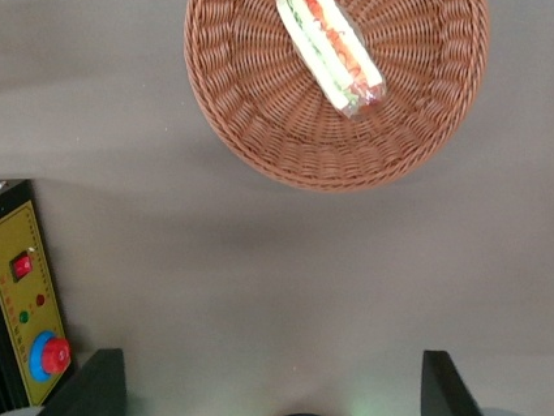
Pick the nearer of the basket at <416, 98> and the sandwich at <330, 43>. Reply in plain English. That's the sandwich.
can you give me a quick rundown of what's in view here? a wrapped sandwich sits in a round woven basket at the top of a plain grey surface. on the left there's a yellow and black control box with a red button and a red switch. two dark gripper fingers poke in along the bottom edge.
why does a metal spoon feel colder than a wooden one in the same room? metal conducts heat away from your hand faster than wood does.
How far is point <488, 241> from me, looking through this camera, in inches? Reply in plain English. I'd estimate 23.6 inches.
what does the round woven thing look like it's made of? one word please wicker
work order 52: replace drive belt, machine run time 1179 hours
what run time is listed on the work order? 1179 hours
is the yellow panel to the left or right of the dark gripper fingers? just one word left
